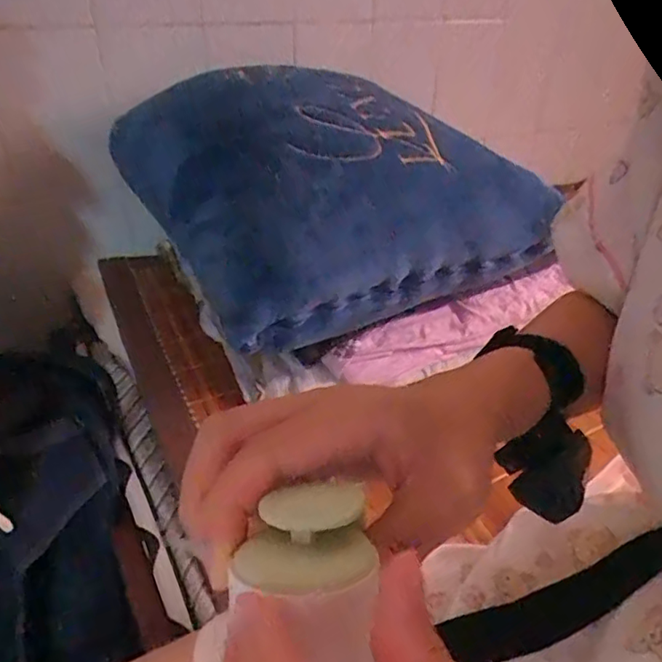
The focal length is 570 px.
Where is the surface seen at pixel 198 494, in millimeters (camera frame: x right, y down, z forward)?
(-42, 51, 178)

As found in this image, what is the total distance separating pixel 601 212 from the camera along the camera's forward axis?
35.0 centimetres

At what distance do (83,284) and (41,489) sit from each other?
0.330 metres

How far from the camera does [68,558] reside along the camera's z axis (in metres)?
0.612

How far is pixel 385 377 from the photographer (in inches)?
27.55

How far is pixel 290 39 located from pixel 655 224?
776 millimetres

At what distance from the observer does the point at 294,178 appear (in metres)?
0.580

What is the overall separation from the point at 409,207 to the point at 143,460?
40.5 cm

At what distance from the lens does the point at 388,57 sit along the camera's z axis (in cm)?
102.2

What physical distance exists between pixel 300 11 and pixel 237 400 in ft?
2.058

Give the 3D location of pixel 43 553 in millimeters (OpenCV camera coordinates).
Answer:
(-302, 233, 594)

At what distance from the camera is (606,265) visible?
0.353 metres

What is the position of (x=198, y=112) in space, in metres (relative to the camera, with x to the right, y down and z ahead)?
(-0.192, -0.316, 0.819)

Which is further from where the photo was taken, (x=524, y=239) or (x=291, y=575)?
(x=524, y=239)

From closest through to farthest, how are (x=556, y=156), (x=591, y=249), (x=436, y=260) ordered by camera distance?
(x=591, y=249)
(x=436, y=260)
(x=556, y=156)

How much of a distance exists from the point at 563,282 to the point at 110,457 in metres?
0.628

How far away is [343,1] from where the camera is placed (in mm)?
971

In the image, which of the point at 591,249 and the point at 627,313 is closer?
the point at 627,313

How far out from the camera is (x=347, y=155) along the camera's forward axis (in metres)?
0.609

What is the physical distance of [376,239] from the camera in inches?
23.46

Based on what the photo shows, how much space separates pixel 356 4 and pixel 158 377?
737 mm

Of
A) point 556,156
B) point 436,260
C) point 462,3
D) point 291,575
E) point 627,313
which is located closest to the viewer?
point 291,575

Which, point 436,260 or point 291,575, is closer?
point 291,575
